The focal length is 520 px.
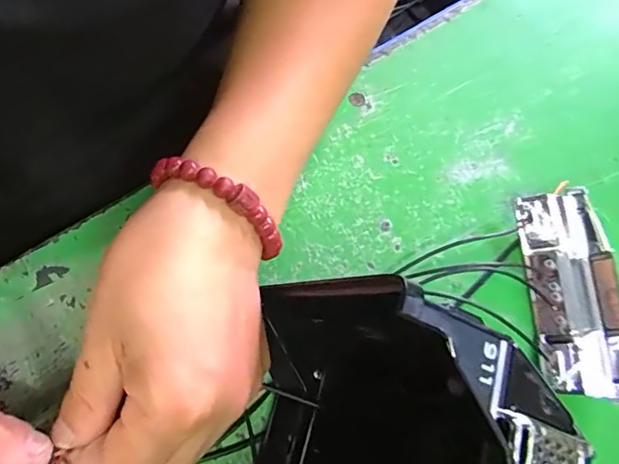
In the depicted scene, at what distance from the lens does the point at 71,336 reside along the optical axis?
0.791 ft

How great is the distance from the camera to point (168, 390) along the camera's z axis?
16.6 centimetres

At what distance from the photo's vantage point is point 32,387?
0.759 ft

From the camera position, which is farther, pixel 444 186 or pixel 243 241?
pixel 444 186

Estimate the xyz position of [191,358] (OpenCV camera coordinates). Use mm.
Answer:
(-40, 43, 172)

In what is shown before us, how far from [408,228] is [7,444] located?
212mm

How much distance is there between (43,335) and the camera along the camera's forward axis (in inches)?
9.41

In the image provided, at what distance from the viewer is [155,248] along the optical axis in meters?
0.180

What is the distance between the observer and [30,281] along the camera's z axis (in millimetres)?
246

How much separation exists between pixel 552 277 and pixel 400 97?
12.5 centimetres

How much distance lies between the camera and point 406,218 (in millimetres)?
294

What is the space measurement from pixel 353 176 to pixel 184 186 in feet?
0.415

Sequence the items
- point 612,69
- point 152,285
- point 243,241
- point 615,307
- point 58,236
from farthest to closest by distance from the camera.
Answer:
point 612,69 → point 615,307 → point 58,236 → point 243,241 → point 152,285

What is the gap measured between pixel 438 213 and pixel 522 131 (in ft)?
0.249

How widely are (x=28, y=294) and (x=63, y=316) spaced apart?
0.073ft

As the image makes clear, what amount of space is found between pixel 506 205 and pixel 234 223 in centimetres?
16.9

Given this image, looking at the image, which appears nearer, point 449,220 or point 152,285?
point 152,285

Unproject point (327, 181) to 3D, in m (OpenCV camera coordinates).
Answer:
(0.008, -0.028, 0.292)

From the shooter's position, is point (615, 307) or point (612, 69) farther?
point (612, 69)

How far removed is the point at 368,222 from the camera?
289 mm

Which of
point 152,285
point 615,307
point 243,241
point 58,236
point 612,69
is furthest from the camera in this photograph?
point 612,69

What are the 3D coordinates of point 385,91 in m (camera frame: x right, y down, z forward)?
(0.043, -0.084, 0.318)

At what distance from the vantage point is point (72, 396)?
0.185 meters
